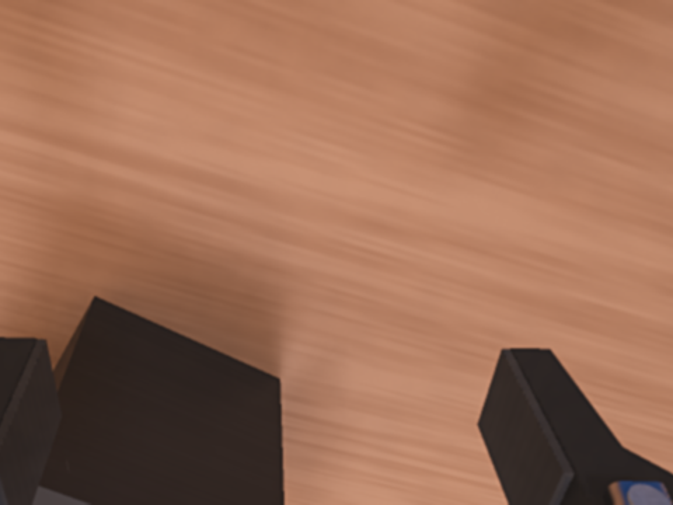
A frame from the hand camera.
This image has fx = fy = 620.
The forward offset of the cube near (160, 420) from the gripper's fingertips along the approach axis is 2.0cm.
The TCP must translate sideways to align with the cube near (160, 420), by 2.4cm to the left.
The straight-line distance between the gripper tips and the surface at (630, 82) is 9.6cm.
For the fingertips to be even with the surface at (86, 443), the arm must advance 0.7cm.
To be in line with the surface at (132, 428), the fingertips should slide 2.9cm to the left.
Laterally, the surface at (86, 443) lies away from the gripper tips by 3.7cm to the left.
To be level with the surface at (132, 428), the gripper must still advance 1.5cm.
